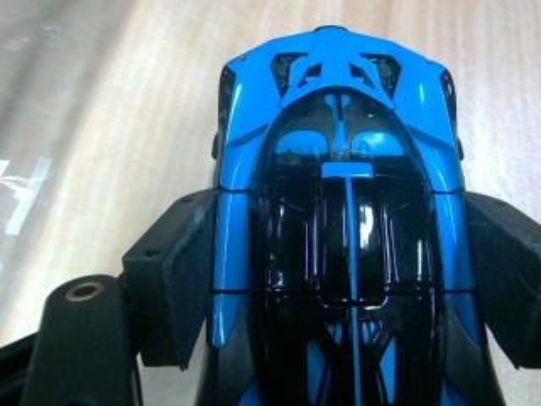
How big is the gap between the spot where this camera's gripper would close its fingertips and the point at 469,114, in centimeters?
7.1

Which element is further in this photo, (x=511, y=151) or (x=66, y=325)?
(x=511, y=151)

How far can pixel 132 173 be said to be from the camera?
0.492 feet

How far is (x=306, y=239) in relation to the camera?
7.6cm

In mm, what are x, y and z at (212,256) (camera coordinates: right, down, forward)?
(-13, 12, 84)

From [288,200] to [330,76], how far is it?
0.037 metres

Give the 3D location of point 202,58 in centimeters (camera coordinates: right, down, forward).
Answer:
(-3.0, -6.4, 16.6)

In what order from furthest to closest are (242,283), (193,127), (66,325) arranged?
1. (193,127)
2. (242,283)
3. (66,325)

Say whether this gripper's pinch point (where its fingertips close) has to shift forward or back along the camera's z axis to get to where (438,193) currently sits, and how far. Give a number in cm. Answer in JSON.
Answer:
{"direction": "back", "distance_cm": 3.1}

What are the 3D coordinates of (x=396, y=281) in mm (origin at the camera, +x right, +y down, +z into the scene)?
(26, 16, 72)

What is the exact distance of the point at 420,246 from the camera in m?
0.076

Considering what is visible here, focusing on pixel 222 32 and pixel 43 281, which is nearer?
pixel 43 281

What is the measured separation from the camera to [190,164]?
0.480 ft

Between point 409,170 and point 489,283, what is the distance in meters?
0.030

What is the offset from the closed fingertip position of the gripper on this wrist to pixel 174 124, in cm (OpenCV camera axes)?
(-5.9, -4.0, 4.3)

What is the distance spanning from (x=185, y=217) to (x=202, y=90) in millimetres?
95

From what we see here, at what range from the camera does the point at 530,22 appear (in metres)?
0.141

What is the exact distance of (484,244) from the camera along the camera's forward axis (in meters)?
0.074

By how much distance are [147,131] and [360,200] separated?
110 mm

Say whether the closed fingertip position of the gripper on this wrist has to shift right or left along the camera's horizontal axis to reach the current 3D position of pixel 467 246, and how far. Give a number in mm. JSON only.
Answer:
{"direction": "right", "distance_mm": 24}

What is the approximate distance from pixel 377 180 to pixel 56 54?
17.4 cm

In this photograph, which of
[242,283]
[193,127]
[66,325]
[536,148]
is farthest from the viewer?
[193,127]

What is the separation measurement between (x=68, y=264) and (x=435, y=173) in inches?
5.07

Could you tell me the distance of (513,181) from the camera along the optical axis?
11.9 centimetres

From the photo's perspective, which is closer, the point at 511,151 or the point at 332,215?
the point at 332,215

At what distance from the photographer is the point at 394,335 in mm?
69

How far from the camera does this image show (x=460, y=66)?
0.140 meters
